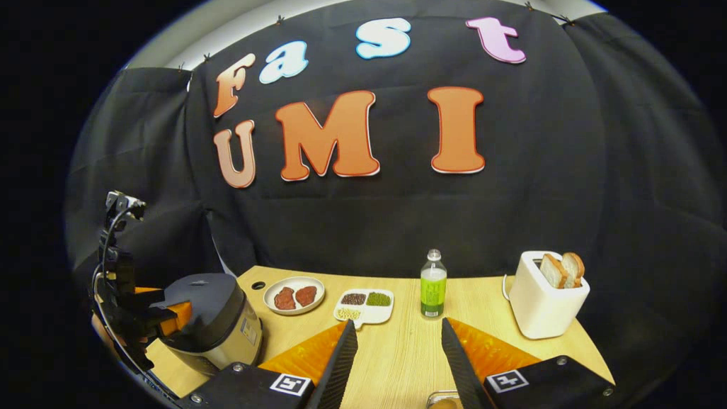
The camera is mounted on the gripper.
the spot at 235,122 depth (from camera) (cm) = 78.7
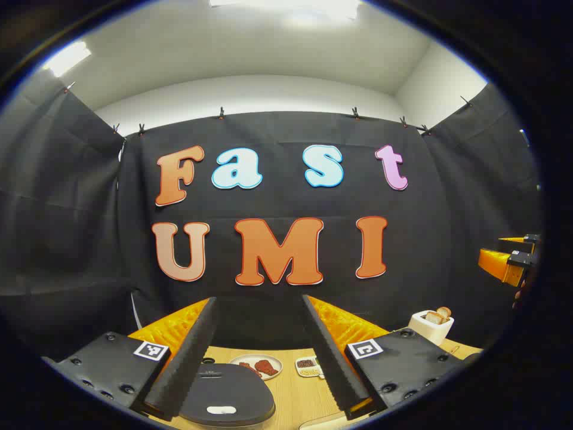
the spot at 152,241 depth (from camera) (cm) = 85.2
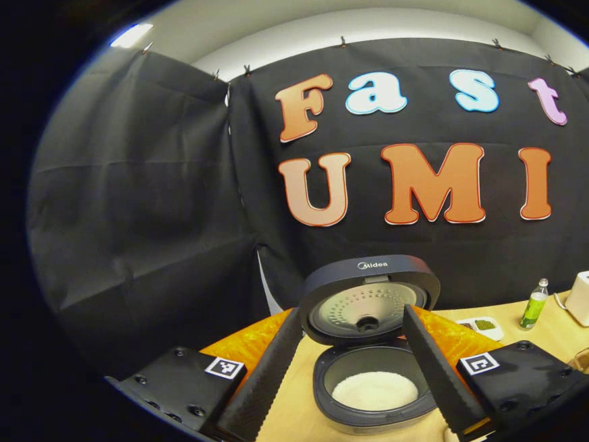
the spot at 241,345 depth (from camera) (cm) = 10.0
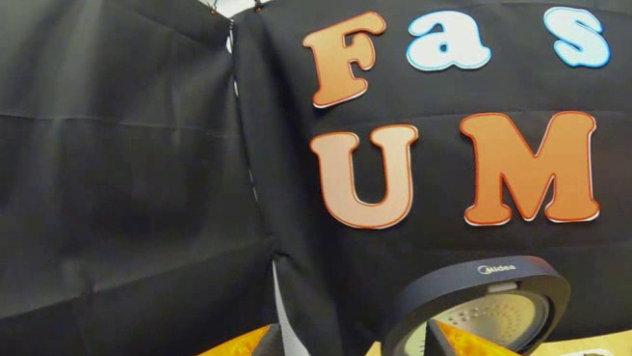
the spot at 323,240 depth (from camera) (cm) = 109.5
